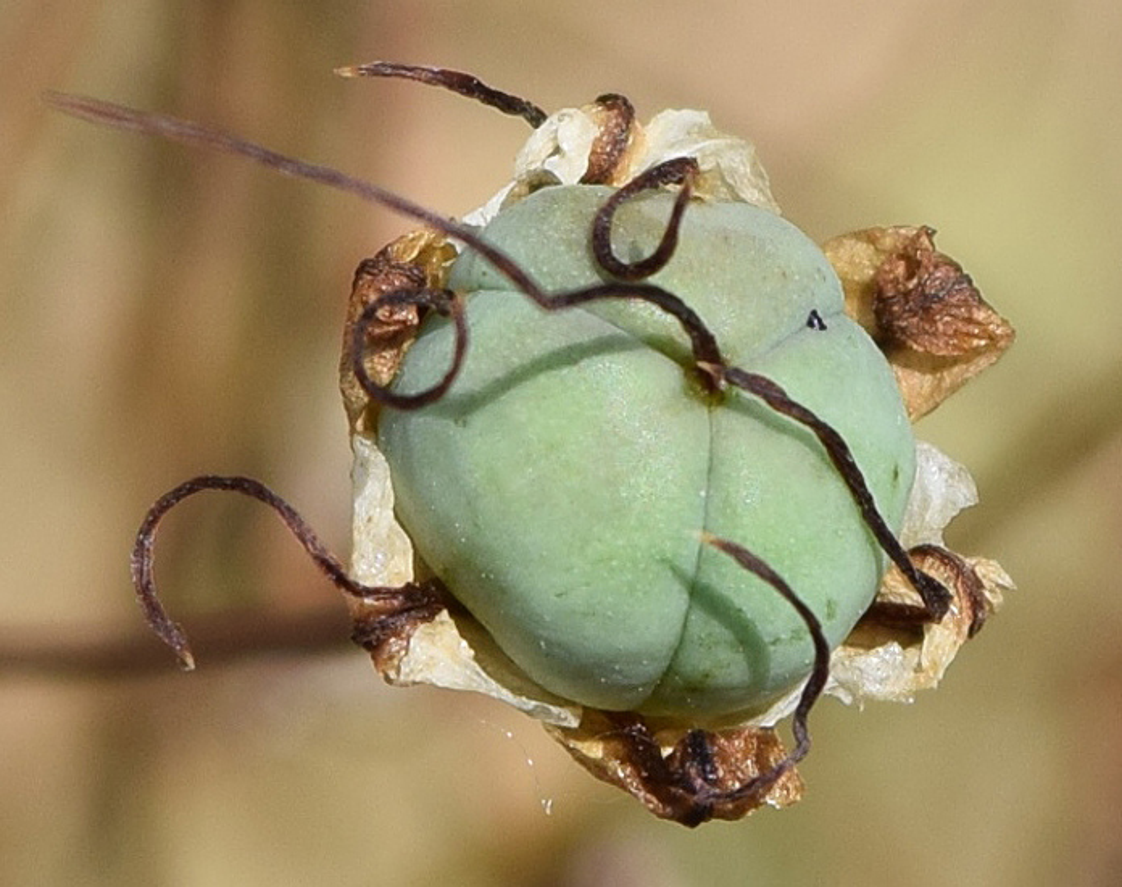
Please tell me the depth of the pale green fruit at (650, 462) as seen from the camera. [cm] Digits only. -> 2.6
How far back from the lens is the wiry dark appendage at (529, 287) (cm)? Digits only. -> 2.4
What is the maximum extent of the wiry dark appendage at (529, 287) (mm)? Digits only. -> 12
